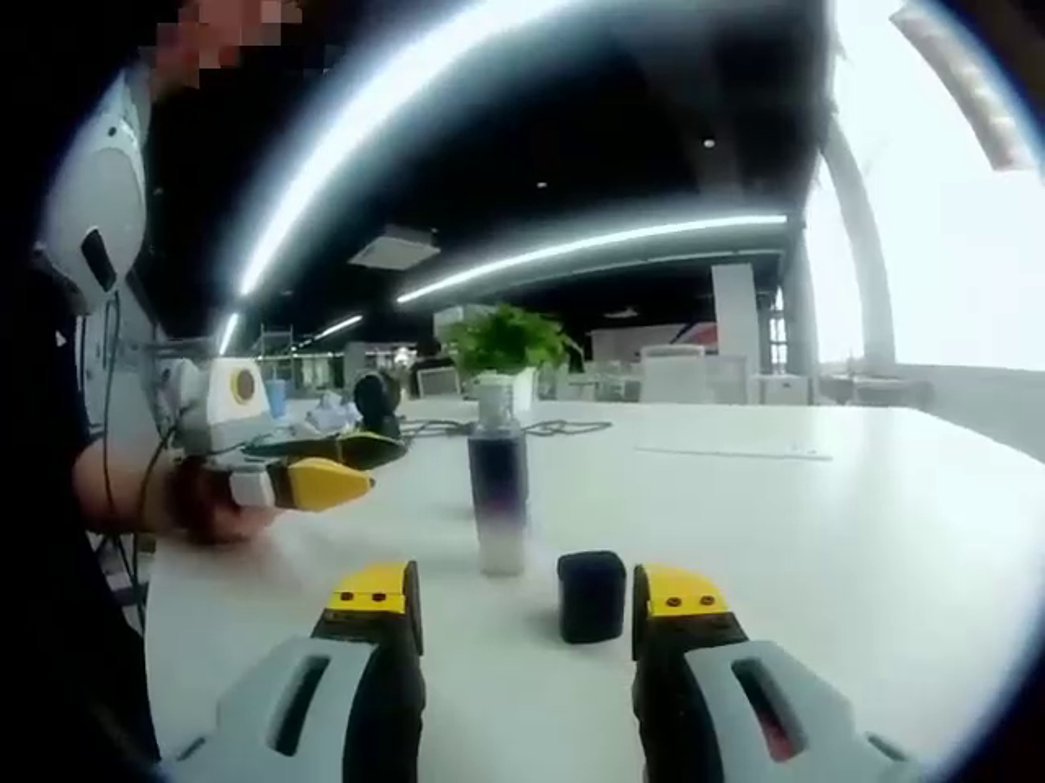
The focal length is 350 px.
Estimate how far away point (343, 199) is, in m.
2.612
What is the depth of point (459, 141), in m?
2.156
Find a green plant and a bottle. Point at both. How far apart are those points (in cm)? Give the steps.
Green plant: at (506, 341), depth ≈ 89.9 cm
Bottle: at (498, 472), depth ≈ 18.2 cm
Offset across the image ≈ 20.4 cm
Depth offset = 89.9 - 18.2 = 71.7 cm
Distance = sqrt(offset across the image^2 + depth offset^2) = sqrt(20.4^2 + 71.7^2) = 74.5 cm
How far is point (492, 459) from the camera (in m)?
0.182
